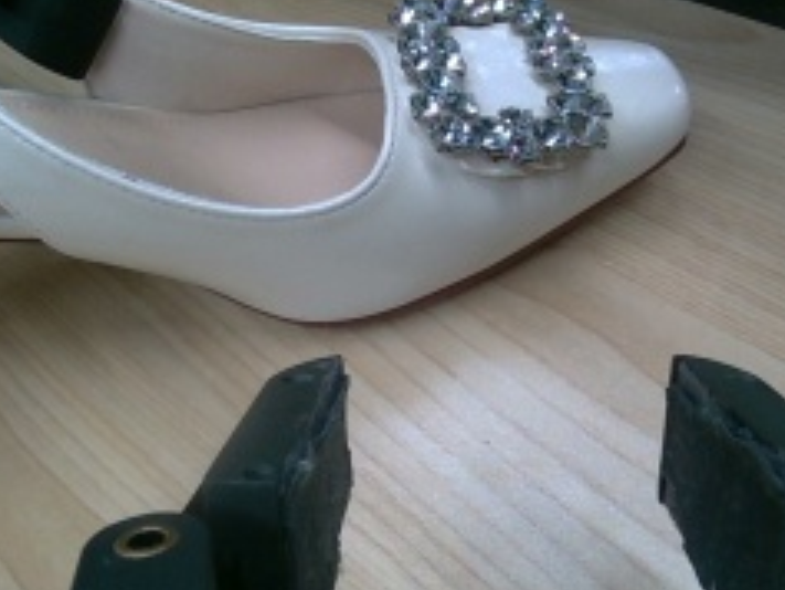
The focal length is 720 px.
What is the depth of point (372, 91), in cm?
18.6
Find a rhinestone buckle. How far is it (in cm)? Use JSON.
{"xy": [531, 140], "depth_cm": 14.4}
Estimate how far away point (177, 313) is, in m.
0.19
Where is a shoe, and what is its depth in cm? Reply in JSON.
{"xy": [313, 167], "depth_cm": 18.7}
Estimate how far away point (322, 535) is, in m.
0.08
